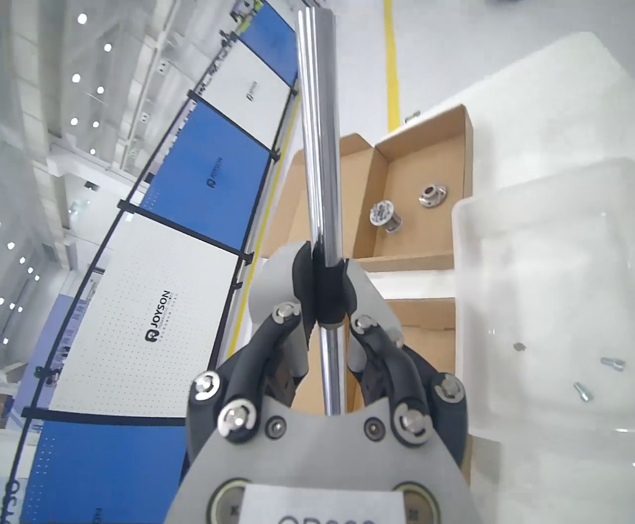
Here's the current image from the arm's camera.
Query: I'd like the distance from the camera to the point at (144, 109). (in feet)
Result: Roughly 13.2 ft from the viewpoint.
Query: At what distance from the camera does the point at (167, 419) appear in feet?
Result: Roughly 4.8 ft.
Query: Give an estimate of the distance between the point at (205, 182) and the point at (98, 76). (in feet)
Result: Around 12.6 ft, point to point.
Query: From this vantage point, how far off is the point at (215, 318) in feet?
Result: Approximately 6.0 ft.
Query: Which is the far one, the point at (205, 182) or the point at (98, 76)?
Result: It would be the point at (98, 76).
Query: How far does the camera sit from the point at (414, 54) in feet?
Result: Depth: 4.9 ft.
Query: Give the depth of the point at (52, 215) relative to the camera. (in feet)
Result: Somewhere near 11.0 ft.
